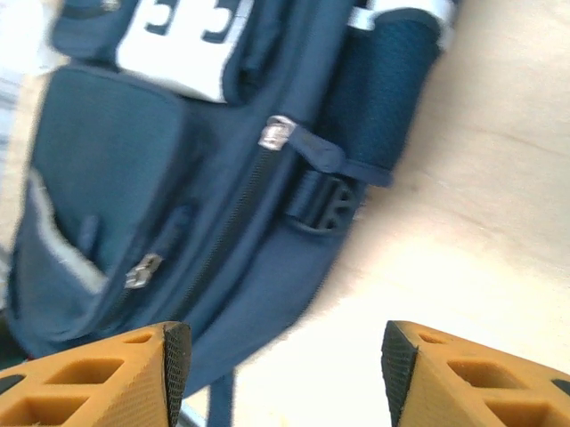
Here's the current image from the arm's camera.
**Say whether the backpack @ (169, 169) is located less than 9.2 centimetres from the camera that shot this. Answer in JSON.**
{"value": false}

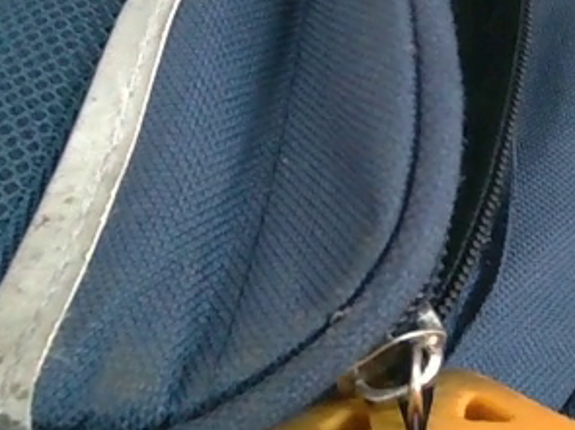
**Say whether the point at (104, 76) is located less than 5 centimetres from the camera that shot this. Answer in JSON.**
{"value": false}

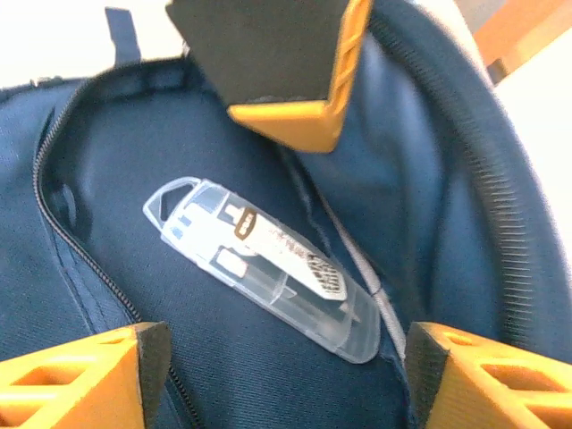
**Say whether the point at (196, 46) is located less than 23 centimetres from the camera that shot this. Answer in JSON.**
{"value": true}

